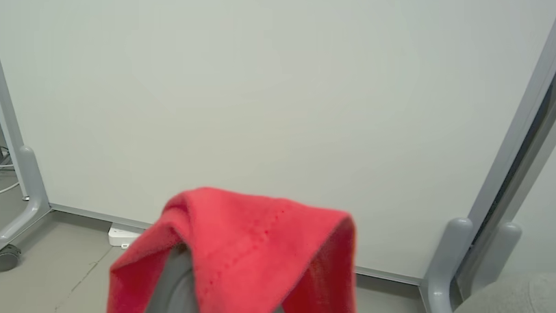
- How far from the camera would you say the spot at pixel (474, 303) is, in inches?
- 16.9 in from the camera.
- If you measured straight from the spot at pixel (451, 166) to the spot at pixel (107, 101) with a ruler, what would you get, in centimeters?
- About 64.6 cm apart.
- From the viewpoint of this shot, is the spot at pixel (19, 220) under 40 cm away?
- no
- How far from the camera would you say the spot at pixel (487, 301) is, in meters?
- About 0.409 m.
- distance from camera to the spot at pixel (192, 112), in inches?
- The camera is 24.9 in from the spot at pixel (192, 112).
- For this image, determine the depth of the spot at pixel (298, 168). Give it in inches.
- That's 25.8 in.
